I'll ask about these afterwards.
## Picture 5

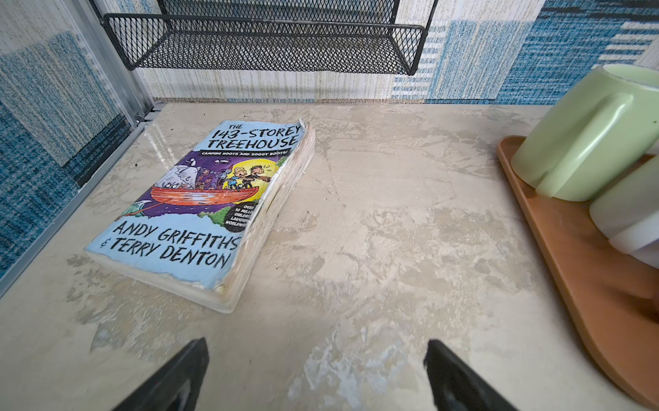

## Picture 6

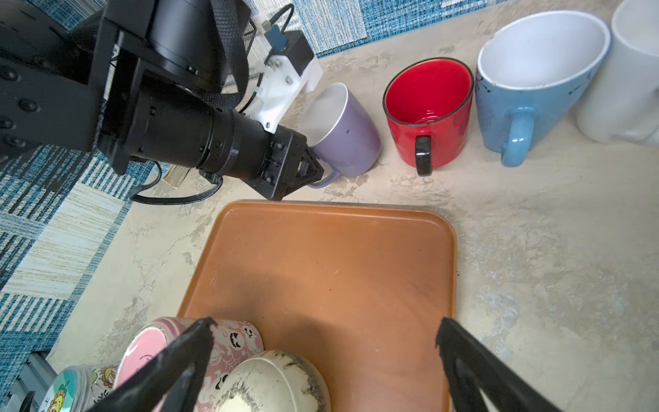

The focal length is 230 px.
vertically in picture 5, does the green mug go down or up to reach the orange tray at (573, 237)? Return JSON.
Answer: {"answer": "down"}
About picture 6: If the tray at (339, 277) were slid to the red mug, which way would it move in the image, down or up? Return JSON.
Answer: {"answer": "up"}
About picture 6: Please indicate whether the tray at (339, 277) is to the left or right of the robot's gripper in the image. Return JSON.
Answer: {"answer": "right"}
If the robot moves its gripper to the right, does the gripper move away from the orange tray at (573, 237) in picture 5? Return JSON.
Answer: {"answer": false}
